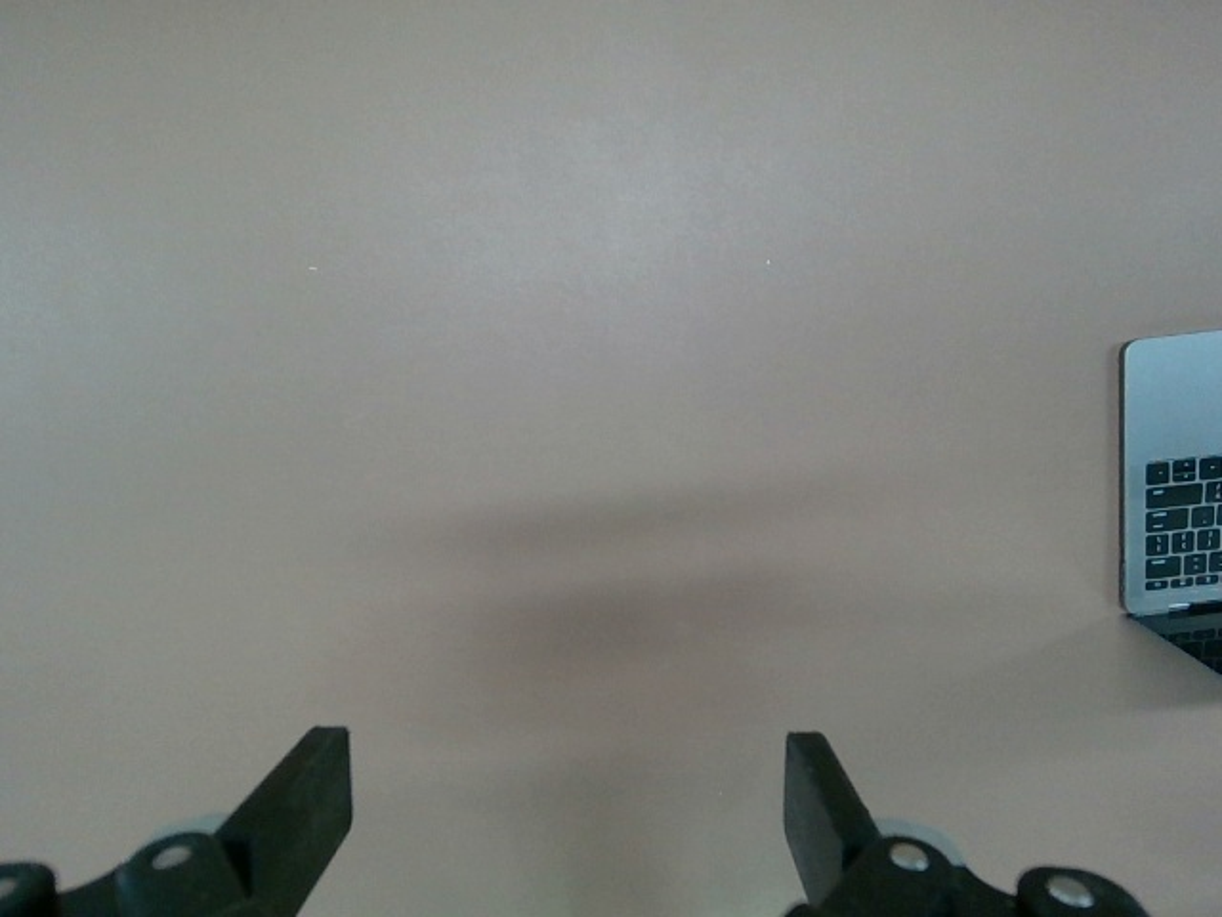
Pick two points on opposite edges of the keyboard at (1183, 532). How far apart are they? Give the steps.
Real size: about 9.9 cm
Edge pixels: (1183, 459), (1183, 587)
Apparent size = 587 - 459 = 128 px
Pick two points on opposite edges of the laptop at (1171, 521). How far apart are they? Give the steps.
Real size: about 22.5 cm
Edge pixels: (1171, 337), (1171, 640)
Apparent size = 640 - 337 = 303 px
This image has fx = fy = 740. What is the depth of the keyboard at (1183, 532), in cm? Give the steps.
Depth = focal length * real size / apparent size = 740 * 9.9 / 128 = 57.2 cm
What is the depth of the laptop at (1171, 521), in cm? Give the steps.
Depth = focal length * real size / apparent size = 740 * 22.5 / 303 = 55.0 cm
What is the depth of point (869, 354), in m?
0.536
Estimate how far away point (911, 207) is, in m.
0.519
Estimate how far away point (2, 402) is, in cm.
55.3
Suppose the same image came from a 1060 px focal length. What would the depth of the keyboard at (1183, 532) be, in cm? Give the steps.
Depth = focal length * real size / apparent size = 1060 * 9.9 / 128 = 82.0 cm
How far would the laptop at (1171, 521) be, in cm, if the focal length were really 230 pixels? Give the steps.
Depth = focal length * real size / apparent size = 230 * 22.5 / 303 = 17.1 cm
